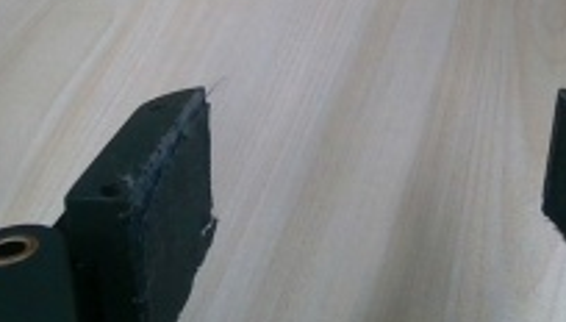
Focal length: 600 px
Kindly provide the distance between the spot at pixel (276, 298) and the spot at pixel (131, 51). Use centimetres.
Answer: approximately 11 centimetres
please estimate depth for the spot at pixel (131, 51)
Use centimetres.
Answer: approximately 22 centimetres
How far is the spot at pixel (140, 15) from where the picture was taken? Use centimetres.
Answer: approximately 23 centimetres
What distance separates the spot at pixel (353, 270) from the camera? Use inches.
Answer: approximately 7 inches
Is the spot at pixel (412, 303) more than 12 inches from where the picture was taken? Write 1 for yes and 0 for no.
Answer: 0
